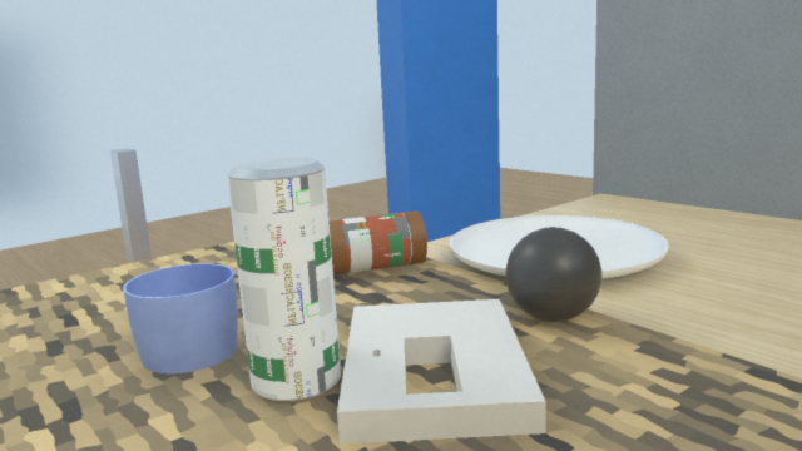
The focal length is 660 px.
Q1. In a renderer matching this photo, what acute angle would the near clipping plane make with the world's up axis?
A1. 14 deg

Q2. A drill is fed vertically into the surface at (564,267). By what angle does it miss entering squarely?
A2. 64 deg

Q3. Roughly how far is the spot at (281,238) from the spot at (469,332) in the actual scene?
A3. 13.8 cm

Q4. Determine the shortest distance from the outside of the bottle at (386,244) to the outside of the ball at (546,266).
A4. 12.1 cm

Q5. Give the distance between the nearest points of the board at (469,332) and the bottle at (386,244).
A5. 11.3 cm

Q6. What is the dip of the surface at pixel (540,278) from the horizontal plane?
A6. 78 deg

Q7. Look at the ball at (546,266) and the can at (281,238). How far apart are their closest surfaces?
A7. 13.1 cm

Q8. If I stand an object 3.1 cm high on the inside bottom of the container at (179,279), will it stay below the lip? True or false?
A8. true

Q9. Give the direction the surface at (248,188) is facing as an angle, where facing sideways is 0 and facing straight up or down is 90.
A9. 0 deg

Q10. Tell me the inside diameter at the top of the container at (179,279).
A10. 6.7 cm

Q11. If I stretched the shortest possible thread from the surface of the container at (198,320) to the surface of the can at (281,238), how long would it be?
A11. 3.6 cm

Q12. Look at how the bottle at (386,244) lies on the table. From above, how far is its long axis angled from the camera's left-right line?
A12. 16 deg

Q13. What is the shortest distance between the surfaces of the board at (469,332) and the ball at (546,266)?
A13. 0.8 cm

